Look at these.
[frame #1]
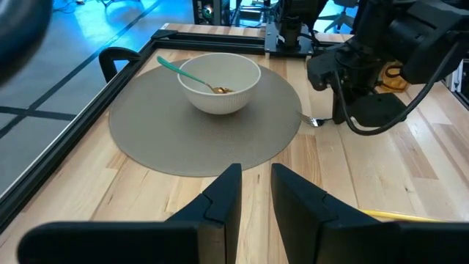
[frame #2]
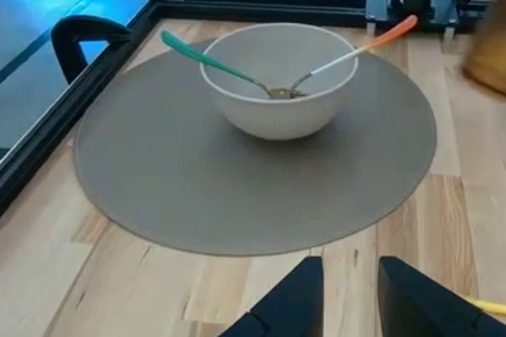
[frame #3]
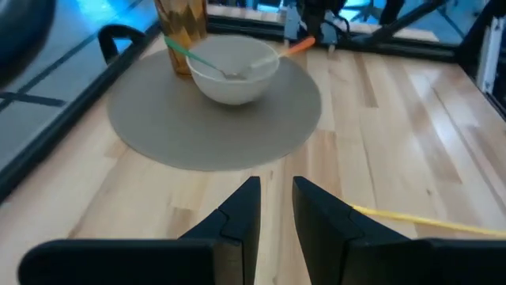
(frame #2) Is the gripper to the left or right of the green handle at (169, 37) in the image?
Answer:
Right
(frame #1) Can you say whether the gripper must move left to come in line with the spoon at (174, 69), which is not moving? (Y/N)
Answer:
Y
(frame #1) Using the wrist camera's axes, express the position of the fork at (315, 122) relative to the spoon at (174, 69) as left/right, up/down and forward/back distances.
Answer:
Right 25.7 centimeters, then down 9.2 centimeters, then forward 2.6 centimeters
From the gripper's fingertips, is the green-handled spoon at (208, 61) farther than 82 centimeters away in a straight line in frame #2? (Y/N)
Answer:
N
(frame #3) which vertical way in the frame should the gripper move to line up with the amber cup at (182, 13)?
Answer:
Up
